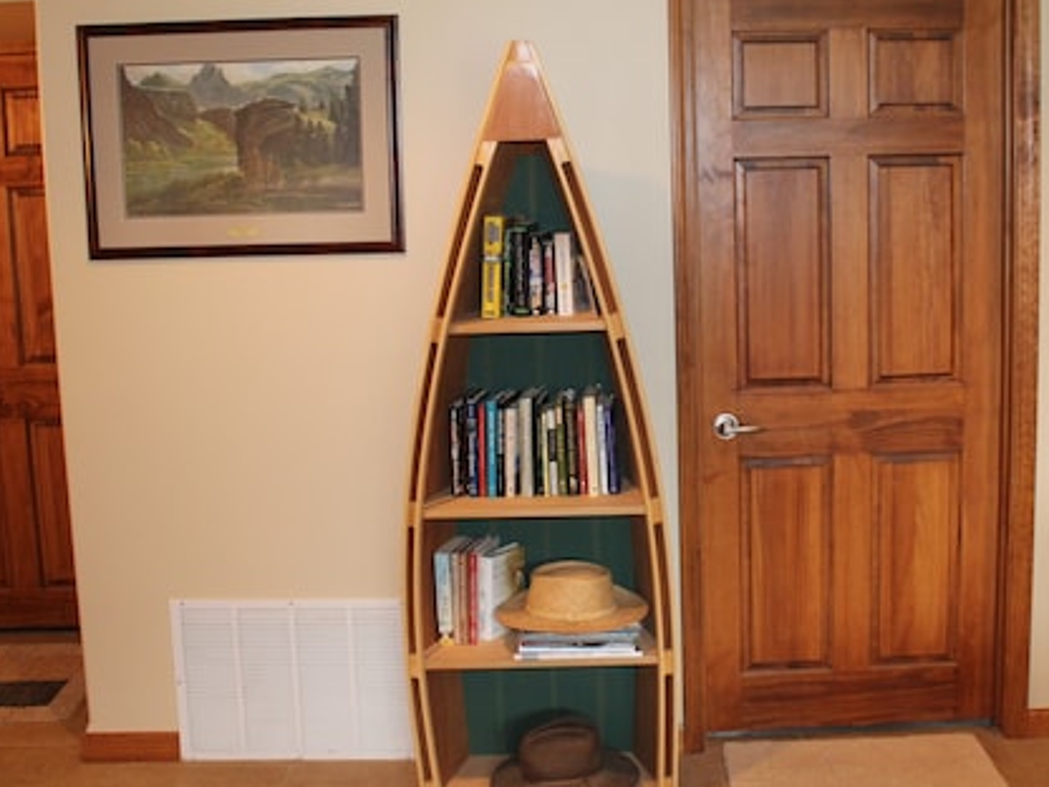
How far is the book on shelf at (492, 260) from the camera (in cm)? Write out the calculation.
Edges: (494, 214), (492, 319)
True span ≈ 24.7 cm
Span in pixels = sqrt((494 - 492)^2 + (319 - 214)^2) = 105 px
Focal length ≈ 1110 px
Distance = focal length * true span / span in pixels = 1110 * 24.7 / 105 = 261.1 cm
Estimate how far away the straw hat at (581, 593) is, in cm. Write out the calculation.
Edges: (497, 609), (648, 608)
True span ≈ 36.0 cm
Span in pixels = sqrt((648 - 497)^2 + (609 - 608)^2) = 151 px
Distance = focal length * true span / span in pixels = 1110 * 36.0 / 151 = 264.6 cm
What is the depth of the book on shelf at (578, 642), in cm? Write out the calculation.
Edges: (514, 649), (644, 639)
True span ≈ 31.6 cm
Span in pixels = sqrt((644 - 514)^2 + (649 - 639)^2) = 130 px
Distance = focal length * true span / span in pixels = 1110 * 31.6 / 130 = 269.8 cm
